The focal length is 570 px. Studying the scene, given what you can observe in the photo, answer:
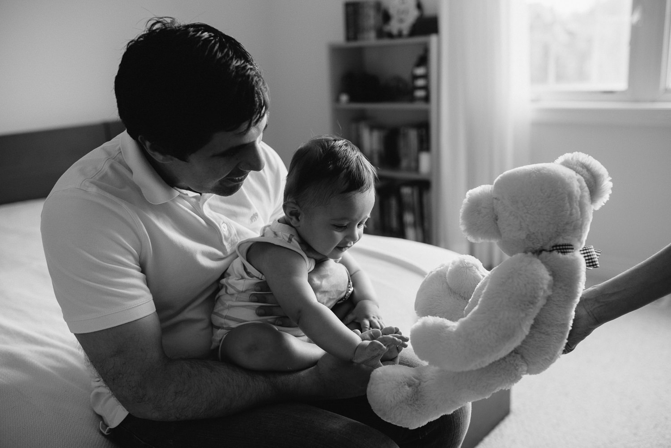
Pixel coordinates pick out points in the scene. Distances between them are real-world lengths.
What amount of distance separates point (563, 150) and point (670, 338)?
108 centimetres

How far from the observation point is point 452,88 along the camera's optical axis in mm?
3094

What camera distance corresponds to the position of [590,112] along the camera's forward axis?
113 inches

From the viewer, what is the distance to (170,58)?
38.3 inches

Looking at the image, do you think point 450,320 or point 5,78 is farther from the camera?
point 5,78

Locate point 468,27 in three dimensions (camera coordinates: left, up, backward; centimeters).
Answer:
(-69, 101, -296)

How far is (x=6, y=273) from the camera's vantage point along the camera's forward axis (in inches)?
72.0

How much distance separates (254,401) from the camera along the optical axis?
41.9 inches

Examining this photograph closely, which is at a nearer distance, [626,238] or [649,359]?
[649,359]

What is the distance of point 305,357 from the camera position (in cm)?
115

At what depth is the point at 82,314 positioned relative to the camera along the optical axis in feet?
3.11

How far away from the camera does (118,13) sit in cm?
309

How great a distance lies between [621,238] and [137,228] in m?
2.64

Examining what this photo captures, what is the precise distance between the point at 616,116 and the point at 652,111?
0.17 m

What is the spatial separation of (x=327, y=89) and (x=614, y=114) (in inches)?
70.1

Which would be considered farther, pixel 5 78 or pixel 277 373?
pixel 5 78

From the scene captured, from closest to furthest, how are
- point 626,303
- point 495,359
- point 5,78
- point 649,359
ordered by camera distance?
point 495,359
point 626,303
point 649,359
point 5,78

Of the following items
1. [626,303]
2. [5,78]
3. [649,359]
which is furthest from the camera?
[5,78]

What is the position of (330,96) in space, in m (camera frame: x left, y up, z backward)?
(0.03, 0.76, -3.41)

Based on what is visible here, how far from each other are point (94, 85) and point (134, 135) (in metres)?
2.27

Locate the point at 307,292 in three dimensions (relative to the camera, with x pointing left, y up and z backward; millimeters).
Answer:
(52, -130, -1088)

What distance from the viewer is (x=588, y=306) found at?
983mm

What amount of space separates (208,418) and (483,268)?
23.1 inches
